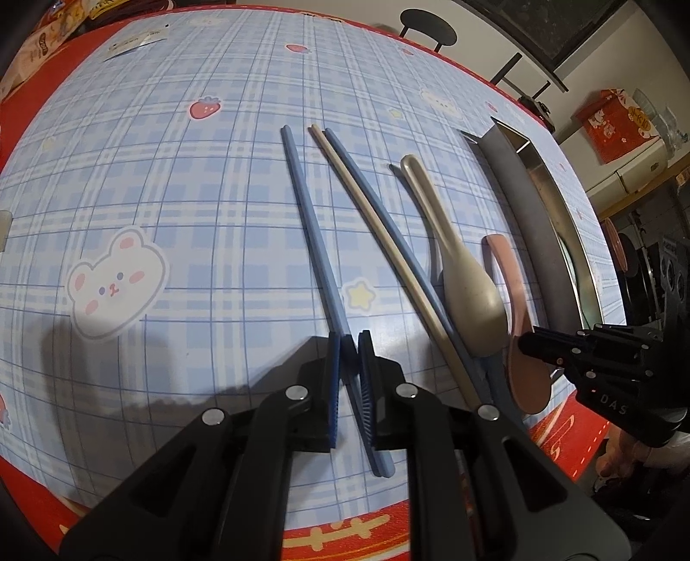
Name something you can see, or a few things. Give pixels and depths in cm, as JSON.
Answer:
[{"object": "light blue chopstick", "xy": [311, 215], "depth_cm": 14.6}]

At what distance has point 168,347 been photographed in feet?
0.33

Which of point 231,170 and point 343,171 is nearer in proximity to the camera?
point 231,170

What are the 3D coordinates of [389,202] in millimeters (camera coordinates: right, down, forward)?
(30, -50, 173)

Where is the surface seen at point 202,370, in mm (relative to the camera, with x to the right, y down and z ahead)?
(-65, 42, 103)

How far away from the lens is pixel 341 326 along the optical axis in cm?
13.1

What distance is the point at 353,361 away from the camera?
127mm

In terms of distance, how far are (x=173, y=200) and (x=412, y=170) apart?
0.531 feet

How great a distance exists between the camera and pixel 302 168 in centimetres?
15.8

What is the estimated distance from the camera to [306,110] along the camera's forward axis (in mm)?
180

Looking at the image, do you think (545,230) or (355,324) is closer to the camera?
(355,324)

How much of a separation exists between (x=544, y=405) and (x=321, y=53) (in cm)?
40.9

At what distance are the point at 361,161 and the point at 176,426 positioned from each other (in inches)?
7.73

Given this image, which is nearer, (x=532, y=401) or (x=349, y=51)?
(x=532, y=401)

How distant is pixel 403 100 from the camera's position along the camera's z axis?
0.24 meters

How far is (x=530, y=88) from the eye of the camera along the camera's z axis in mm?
1018

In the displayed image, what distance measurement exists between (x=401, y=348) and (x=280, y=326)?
0.218 ft

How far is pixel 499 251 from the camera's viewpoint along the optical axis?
0.606 feet
